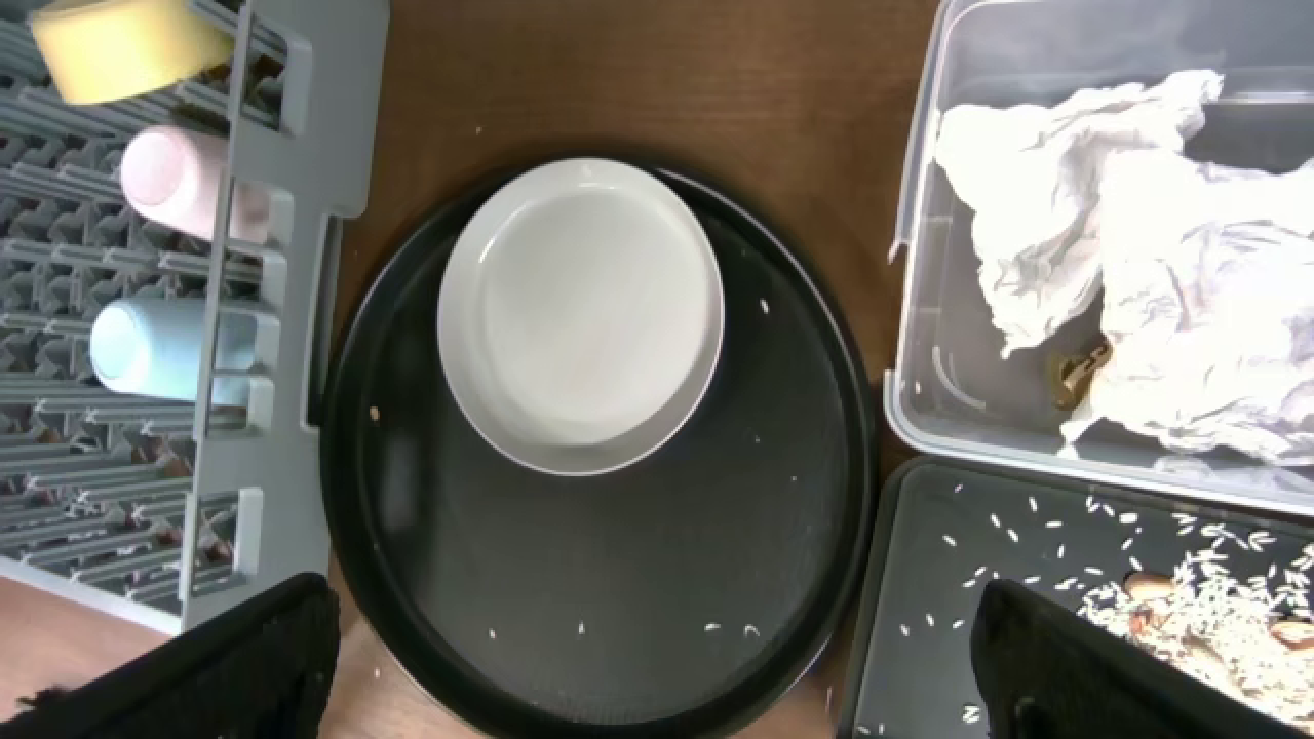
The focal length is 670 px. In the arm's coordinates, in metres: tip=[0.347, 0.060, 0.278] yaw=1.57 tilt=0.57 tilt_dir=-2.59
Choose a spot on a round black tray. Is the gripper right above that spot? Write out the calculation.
Round black tray: pixel (612, 604)
Spot straight below the gripper: (820, 459)
Gap right in the picture ~ -0.123 m
Gap up in the picture ~ -0.092 m
Picture right, in the arm's axes = (cos(yaw), sin(yaw)) = (cos(1.57), sin(1.57)) = (0.001, 1.000)
Picture up, in the arm's axes = (-sin(yaw), cos(yaw)) = (-1.000, 0.001)
Move = gap right * picture right + gap up * picture up = -0.123 * (0.001, 1.000) + (-0.092) * (-1.000, 0.001) = (0.092, -0.123) m
Goal = tip + move = (0.347, 0.060) + (0.092, -0.123) = (0.439, -0.063) m
Length of the move = sqrt(0.092**2 + (-0.123)**2) = 0.154 m
Lined up (within 0.02 m)? 0.154 >= 0.02, so no
